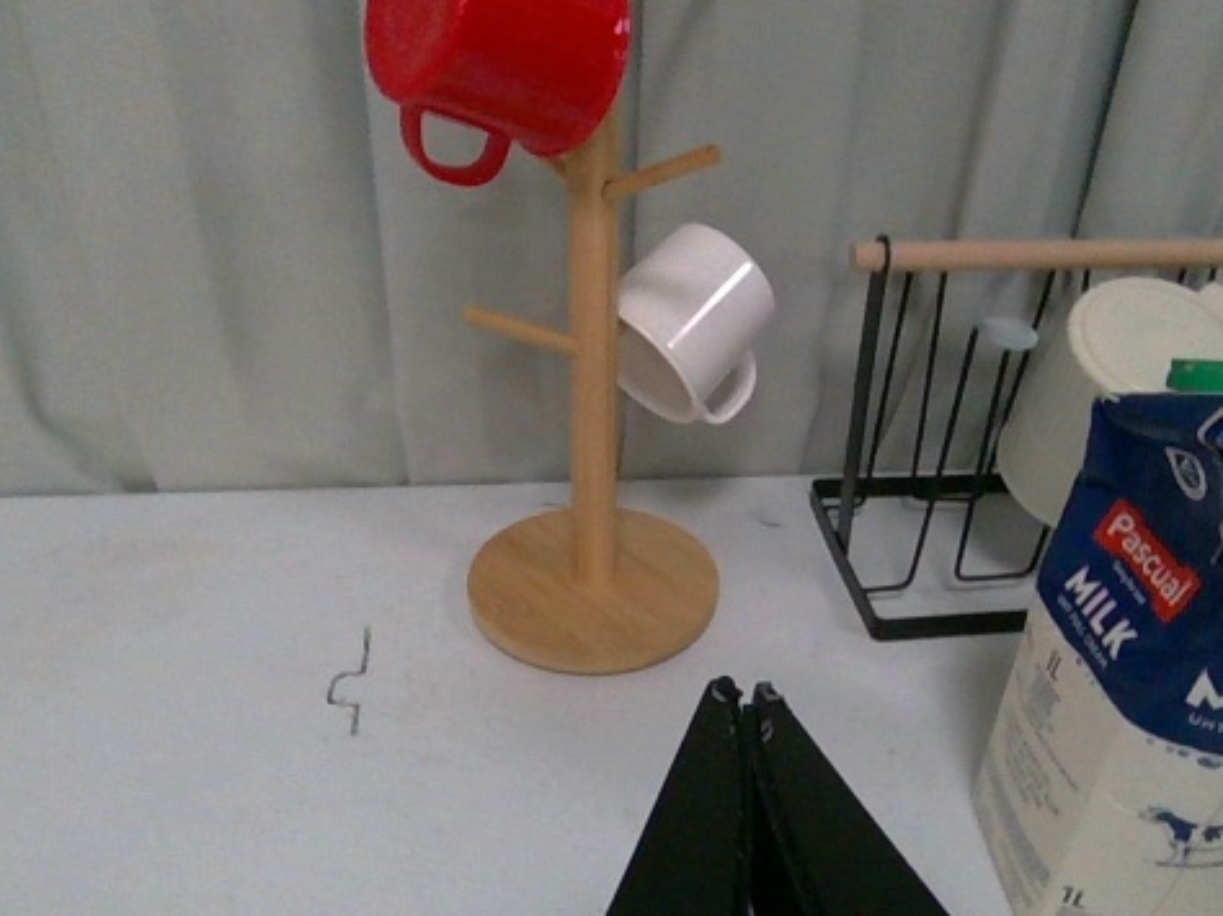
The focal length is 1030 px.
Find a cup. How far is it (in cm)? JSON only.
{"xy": [499, 32], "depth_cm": 33.7}
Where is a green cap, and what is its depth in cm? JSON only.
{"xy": [1190, 372], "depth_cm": 29.6}
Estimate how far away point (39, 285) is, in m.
0.52
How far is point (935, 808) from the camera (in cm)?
41.6
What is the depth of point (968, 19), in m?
0.48
